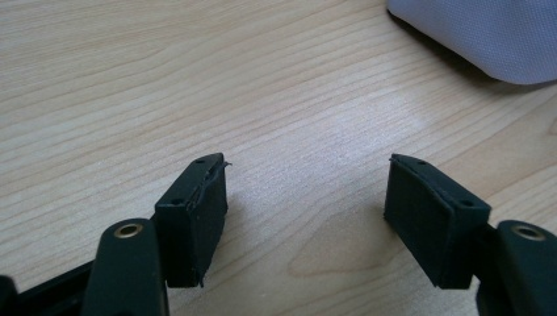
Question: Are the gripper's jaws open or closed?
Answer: Open

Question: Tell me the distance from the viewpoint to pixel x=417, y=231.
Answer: around 73 millimeters

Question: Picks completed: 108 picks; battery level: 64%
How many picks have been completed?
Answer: 108 picks

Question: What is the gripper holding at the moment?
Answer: Nothing

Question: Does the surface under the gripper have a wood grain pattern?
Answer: Yes, the surface shows a wood grain pattern.

